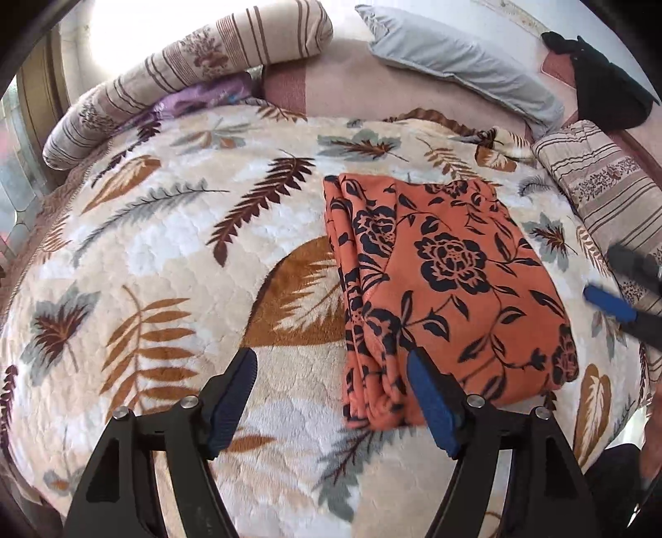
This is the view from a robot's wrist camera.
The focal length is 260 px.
Point to the purple cloth, then give the depth in m.
=> <197, 97>, 0.35 m
Give a pixel on the orange floral garment, and its distance along the optical axis in m.
=> <447, 285>, 0.18 m
How far is the leaf-patterned blanket at <174, 264> to the spot at <372, 453> in m? Roughly is fine.
=> The distance is about 0.24 m.
what is distance of the spot at <274, 279> to the camera
(in m) Roughly is fine.
=> The depth is 0.23 m.
